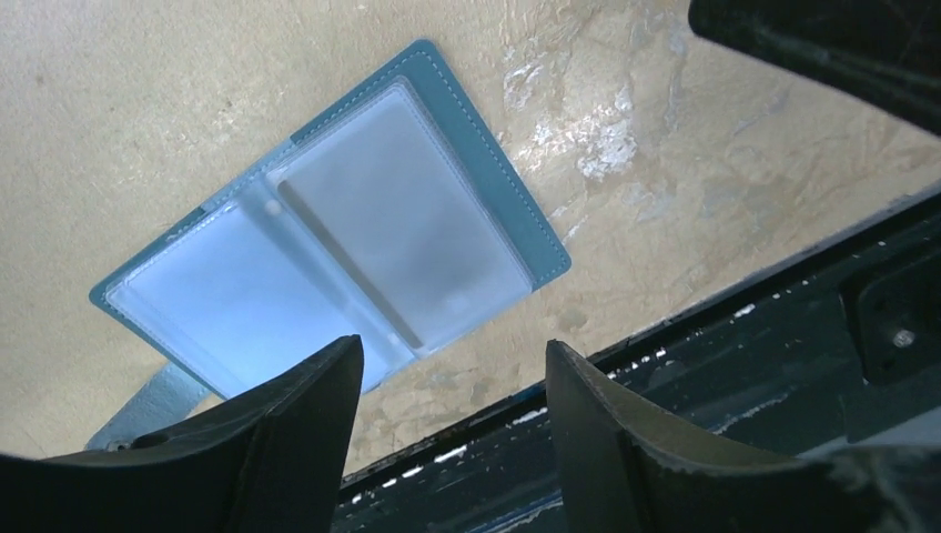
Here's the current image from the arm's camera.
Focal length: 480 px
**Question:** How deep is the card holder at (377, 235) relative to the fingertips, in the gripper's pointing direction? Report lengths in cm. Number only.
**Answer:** 4.8

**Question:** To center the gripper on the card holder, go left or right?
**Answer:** left

